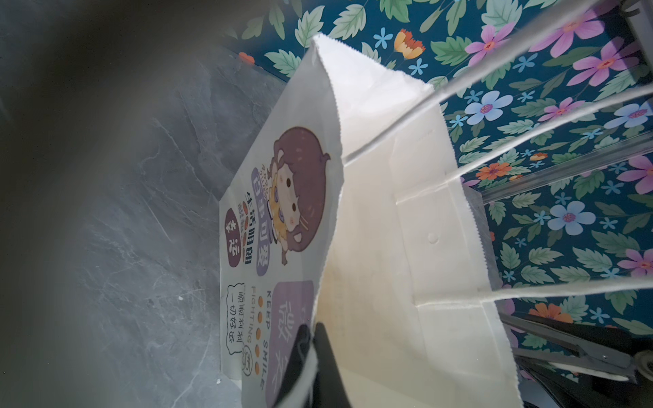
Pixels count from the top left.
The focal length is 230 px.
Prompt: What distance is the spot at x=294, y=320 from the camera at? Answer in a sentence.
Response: From where the picture was taken, the spot at x=294, y=320 is about 10 centimeters away.

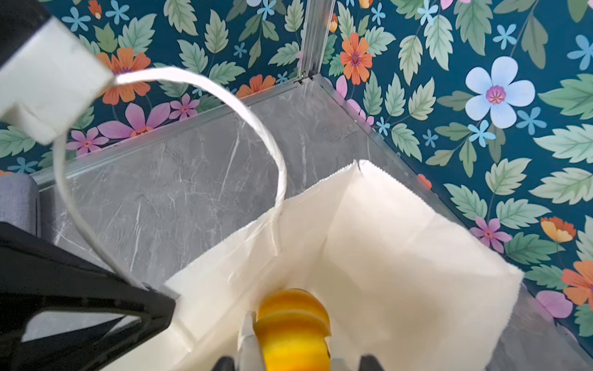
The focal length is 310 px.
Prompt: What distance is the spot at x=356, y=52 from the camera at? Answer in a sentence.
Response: From where the picture was taken, the spot at x=356, y=52 is about 60 centimeters away.

